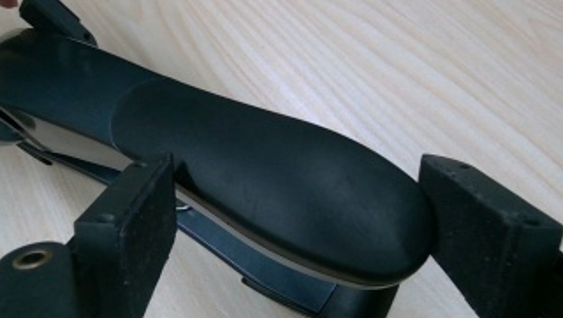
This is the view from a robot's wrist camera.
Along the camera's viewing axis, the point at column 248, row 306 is 7.0in out.
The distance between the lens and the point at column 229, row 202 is 3.7in.
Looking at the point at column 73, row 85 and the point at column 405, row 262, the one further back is the point at column 73, row 85.
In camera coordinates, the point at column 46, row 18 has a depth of 7.0in.
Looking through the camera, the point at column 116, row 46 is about 9.6in away.
